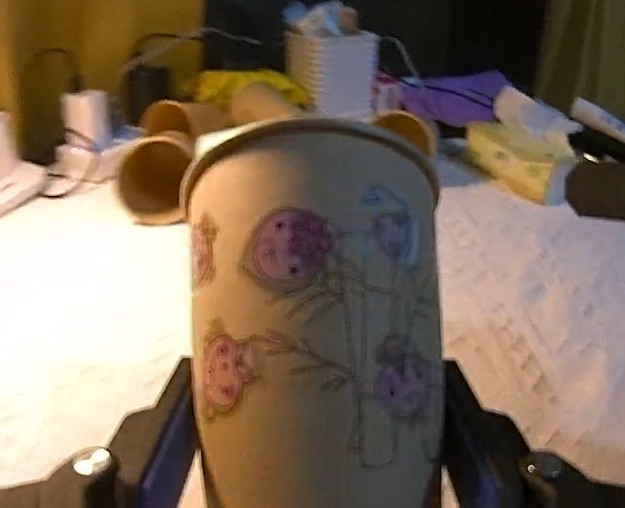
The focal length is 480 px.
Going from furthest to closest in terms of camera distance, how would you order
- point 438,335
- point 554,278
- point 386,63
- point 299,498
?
point 386,63, point 554,278, point 438,335, point 299,498

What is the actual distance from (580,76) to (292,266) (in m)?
1.212

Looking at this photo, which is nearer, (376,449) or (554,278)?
(376,449)

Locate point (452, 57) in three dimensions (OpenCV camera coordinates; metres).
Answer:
(0.358, -0.504, 1.127)

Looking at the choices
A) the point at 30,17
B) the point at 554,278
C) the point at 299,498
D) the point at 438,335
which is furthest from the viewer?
the point at 30,17

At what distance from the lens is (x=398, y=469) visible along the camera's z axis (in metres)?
0.079

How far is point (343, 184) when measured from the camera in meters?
0.095

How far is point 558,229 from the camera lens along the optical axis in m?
0.399

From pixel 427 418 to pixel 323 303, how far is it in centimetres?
3.1

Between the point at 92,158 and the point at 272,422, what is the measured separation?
17.05 inches

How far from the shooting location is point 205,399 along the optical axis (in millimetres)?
92

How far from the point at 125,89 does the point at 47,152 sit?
0.114 metres

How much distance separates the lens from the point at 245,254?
3.69 inches

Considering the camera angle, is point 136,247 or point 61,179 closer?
point 136,247

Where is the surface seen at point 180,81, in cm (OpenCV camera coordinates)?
(-16.2, -21.3, 55.1)

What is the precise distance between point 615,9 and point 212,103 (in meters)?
1.043

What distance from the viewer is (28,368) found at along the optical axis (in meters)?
0.234

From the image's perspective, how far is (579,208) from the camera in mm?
140

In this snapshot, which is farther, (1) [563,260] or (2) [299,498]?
(1) [563,260]

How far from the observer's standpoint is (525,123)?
0.467 m

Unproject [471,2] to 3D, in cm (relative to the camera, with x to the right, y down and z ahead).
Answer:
(39.6, -62.6, 103.5)

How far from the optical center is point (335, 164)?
9.7 cm

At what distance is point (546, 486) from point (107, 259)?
1.083ft
